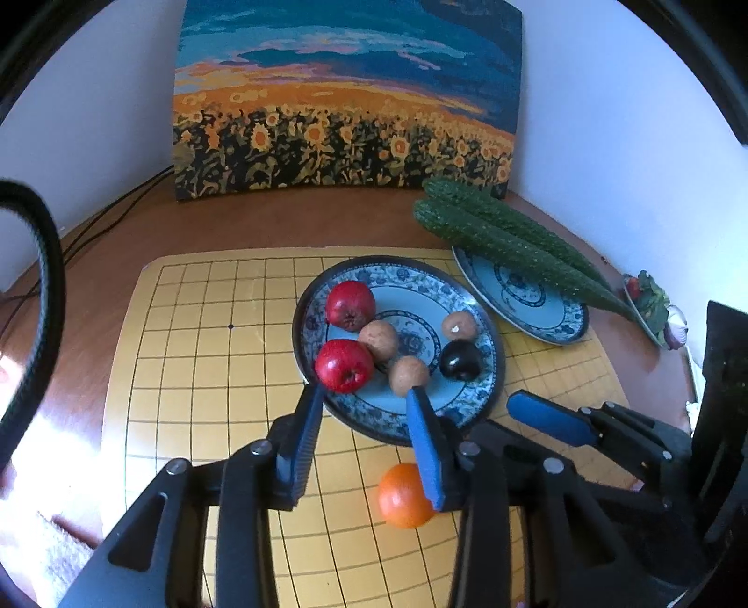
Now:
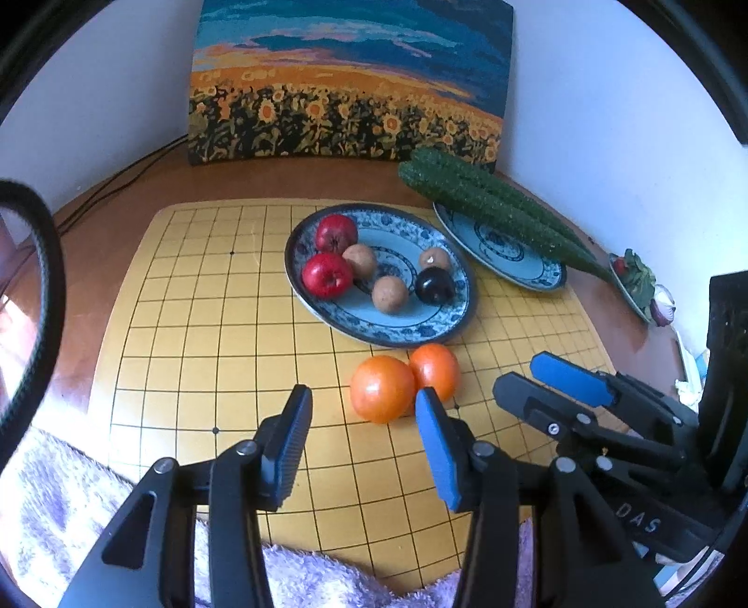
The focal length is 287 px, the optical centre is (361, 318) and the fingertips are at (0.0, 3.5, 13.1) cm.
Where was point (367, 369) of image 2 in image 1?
[393, 481]
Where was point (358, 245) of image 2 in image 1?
[377, 323]
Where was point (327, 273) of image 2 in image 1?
[344, 369]
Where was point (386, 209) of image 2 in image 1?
[402, 261]
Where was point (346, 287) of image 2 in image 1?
[366, 380]
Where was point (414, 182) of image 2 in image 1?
[432, 226]
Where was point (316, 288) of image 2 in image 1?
[333, 385]
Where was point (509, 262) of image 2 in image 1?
[531, 308]
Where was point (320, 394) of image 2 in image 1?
[342, 497]
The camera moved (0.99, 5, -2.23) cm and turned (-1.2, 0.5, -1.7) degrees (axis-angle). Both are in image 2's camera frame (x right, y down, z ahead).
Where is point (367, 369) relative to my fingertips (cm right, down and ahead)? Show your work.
Match in image 1: (393, 481)
Lens distortion: too large to triangulate
Depth ≈ 14.0 cm
Right of the camera = (x − centre x) × depth ÷ focal length = (367 − 361) × 14.0 ÷ 287 = 0.3 cm
Down from the camera = (y − centre y) × depth ÷ focal length = (369 − 318) × 14.0 ÷ 287 = 2.5 cm
Offset = (right, down, depth) − fingertips = (0.3, 2.5, 14.0) − (0.0, 3.5, 13.1) = (0.3, -1.0, 0.9) cm
Between the fingers? maybe
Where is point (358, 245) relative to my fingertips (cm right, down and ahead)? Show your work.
Match in image 1: (377, 323)
Lens distortion: small
Corrected for the turn = (377, 323) rotated by (1.2, -0.5, 1.7) degrees = (374, 317)
Shift in y = 317 − 245 = 72 px
Pixels from centre = 317 − 318 = -1 px
Depth = (focal length × move down − pixels from centre × move ahead) ÷ shift = (287 × 5 − (-1) × (-2.23)) ÷ 72 = (1435 − 2.23) ÷ 72 = 1432.77 ÷ 72 = 19.9 cm
Right of the camera ≈ -0.2 cm
Down from the camera ≈ -5.3 cm
Offset = (right, down, depth) − fingertips = (-0.2, -5.3, 19.9) − (0.0, 3.5, 13.1) = (-0.2, -8.8, 6.8) cm
Between the fingers? no
